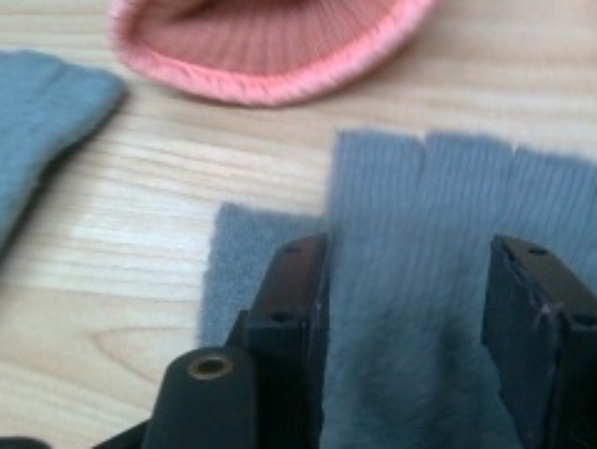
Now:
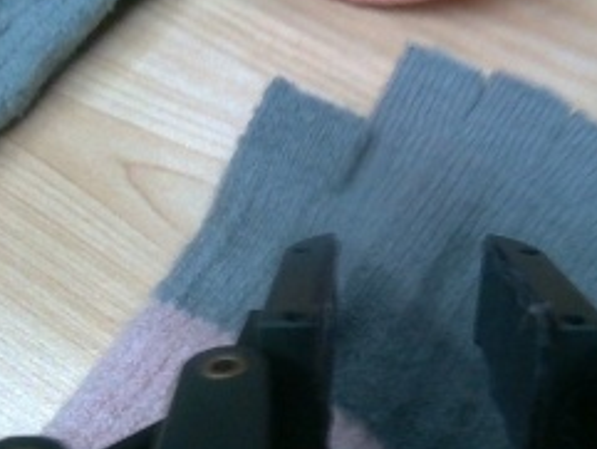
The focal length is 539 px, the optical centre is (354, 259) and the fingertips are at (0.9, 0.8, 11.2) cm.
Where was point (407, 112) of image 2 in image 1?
[360, 198]
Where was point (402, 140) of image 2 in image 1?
[365, 227]
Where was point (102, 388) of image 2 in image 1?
out of view
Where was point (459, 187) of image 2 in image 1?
[436, 256]
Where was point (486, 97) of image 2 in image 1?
[430, 159]
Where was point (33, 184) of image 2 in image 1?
[0, 389]
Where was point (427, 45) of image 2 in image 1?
[356, 127]
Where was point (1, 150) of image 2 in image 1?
out of view
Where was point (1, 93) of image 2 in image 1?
out of view
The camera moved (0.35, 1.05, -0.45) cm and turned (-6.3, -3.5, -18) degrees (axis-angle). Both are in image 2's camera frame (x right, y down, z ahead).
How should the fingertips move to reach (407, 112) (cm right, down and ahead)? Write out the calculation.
In image 1: (360, 198)
Lens distortion: small
Without the rotation = (360, 198) rotated by (6.3, 3.5, 18) degrees = (421, 148)
Shift in y = 148 − 112 = 36 px
Pixels from centre = 148 − 259 = -111 px
Depth = (focal length × move down − pixels from centre × move ahead) / shift = (539 × 1.05 − (-111) × (-0.45)) / 36 = (565.95 − 49.95) / 36 = 516 / 36 = 14.3 cm
Right of the camera = (x − centre x) × depth / focal length = (407 − 354) × 14.3 / 539 = 1.4 cm
Down from the camera = (y − centre y) × depth / focal length = (112 − 259) × 14.3 / 539 = -3.9 cm
Offset = (right, down, depth) − fingertips = (1.4, -3.9, 14.3) − (0.9, 0.8, 11.2) = (0.5, -4.7, 3.1) cm
Would the fingertips close on that exact spot? no
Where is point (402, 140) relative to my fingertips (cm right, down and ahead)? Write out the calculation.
In image 1: (365, 227)
Lens distortion: small
Without the rotation = (365, 227) rotated by (6.3, 3.5, 18) degrees = (417, 178)
Shift in y = 178 − 140 = 38 px
Pixels from centre = 178 − 259 = -81 px
Depth = (focal length × move down − pixels from centre × move ahead) / shift = (539 × 1.05 − (-81) × (-0.45)) / 38 = (565.95 − 36.45) / 38 = 529.5 / 38 = 13.9 cm
Right of the camera = (x − centre x) × depth / focal length = (402 − 354) × 13.9 / 539 = 1.2 cm
Down from the camera = (y − centre y) × depth / focal length = (140 − 259) × 13.9 / 539 = -3.1 cm
Offset = (right, down, depth) − fingertips = (1.2, -3.1, 13.9) − (0.9, 0.8, 11.2) = (0.3, -3.9, 2.7) cm
Would the fingertips close on that exact spot? no
